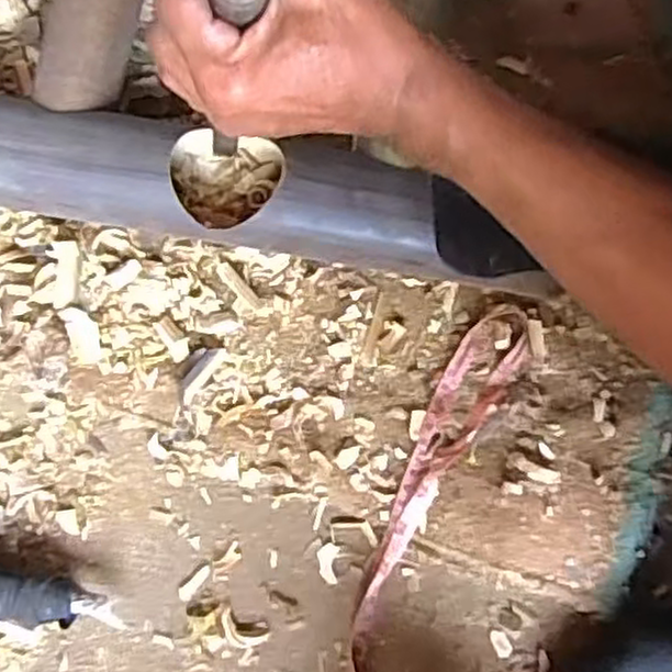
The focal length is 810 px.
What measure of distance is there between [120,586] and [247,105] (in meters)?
0.30

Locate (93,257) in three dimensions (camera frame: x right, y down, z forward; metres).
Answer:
(-0.161, -0.052, 0.518)

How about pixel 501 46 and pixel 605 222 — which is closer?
pixel 605 222

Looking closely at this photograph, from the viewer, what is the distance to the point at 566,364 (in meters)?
0.55

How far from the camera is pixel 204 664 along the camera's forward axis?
1.574ft

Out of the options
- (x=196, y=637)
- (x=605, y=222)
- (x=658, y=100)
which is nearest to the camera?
(x=605, y=222)

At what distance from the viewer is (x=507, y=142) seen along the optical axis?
33.7 centimetres

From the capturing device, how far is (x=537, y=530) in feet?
1.67

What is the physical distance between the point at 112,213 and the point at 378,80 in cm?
21.2

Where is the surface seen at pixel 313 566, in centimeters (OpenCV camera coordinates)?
(-1.6, 13.8, 50.2)

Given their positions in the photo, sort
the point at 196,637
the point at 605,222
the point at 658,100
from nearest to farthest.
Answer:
the point at 605,222 → the point at 196,637 → the point at 658,100

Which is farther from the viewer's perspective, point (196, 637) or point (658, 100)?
point (658, 100)

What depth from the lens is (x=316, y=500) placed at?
509 mm

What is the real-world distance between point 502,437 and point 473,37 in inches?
11.38

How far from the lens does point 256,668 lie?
0.48 meters

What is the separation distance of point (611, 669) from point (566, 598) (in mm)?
43

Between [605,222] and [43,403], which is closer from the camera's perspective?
[605,222]

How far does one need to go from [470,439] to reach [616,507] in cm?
9.2

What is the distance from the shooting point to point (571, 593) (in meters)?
0.51

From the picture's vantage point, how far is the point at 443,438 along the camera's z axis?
0.52m

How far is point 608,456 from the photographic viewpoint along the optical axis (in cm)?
53.0

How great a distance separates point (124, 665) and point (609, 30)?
52.3cm

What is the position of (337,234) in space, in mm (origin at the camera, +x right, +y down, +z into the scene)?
(-1, -62, 497)
